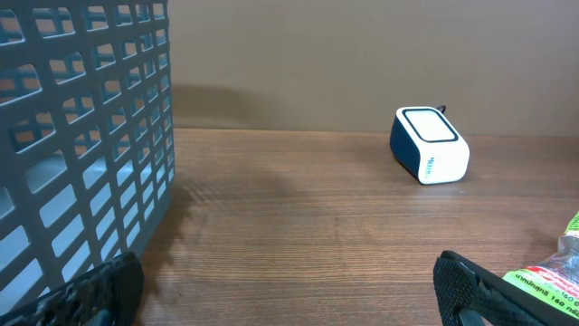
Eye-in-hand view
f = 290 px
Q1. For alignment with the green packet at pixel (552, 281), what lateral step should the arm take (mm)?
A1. Right 255 mm

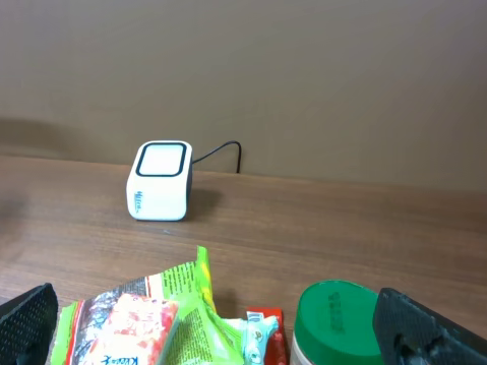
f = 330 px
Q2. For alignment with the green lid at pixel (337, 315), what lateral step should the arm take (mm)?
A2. Right 81 mm

